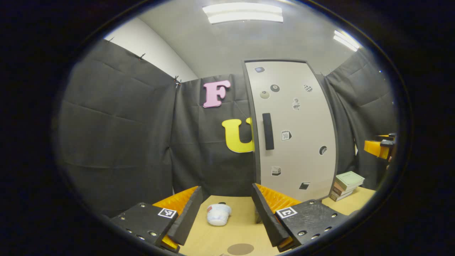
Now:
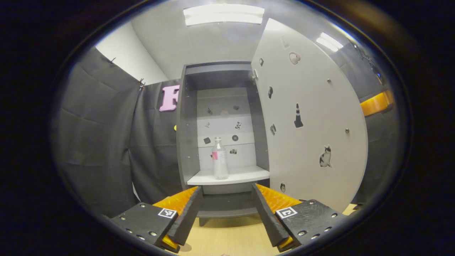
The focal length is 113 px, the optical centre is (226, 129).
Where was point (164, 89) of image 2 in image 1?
[205, 85]
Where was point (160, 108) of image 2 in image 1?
[204, 105]
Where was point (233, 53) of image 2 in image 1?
[261, 51]
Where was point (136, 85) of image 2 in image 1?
[172, 82]
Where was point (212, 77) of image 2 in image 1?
hidden
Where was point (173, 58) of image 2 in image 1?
[201, 56]
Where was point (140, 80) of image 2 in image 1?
[175, 77]
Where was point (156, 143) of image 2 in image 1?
[202, 140]
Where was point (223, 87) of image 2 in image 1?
hidden
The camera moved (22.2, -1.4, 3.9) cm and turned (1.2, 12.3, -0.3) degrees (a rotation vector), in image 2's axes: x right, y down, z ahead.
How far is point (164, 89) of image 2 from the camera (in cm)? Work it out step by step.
Same point in image 1: (205, 85)
Lens distortion: too large to triangulate
Depth ≈ 106.3 cm
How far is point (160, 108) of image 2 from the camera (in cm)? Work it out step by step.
Same point in image 1: (204, 105)
Lens distortion: too large to triangulate
Depth ≈ 99.8 cm
